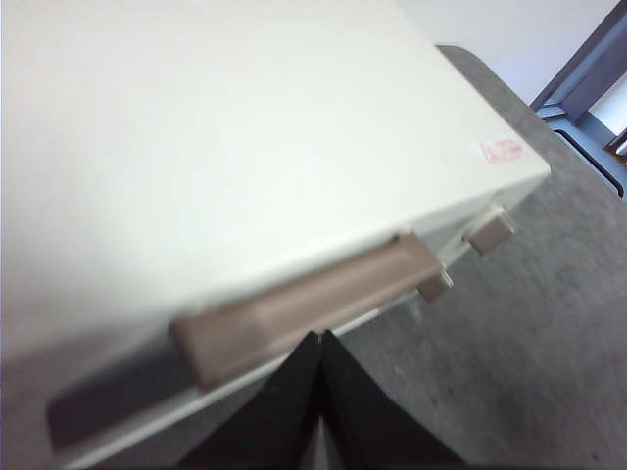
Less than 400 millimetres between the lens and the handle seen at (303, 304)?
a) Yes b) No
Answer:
a
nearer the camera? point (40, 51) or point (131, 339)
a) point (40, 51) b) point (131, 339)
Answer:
b
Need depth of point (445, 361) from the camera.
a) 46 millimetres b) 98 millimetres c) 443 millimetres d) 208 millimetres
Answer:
c
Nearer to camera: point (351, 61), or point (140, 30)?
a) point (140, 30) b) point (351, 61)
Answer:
a
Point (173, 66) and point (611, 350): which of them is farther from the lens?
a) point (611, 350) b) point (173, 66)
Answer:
a
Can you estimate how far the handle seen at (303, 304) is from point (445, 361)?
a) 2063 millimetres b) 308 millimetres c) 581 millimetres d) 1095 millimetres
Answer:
b
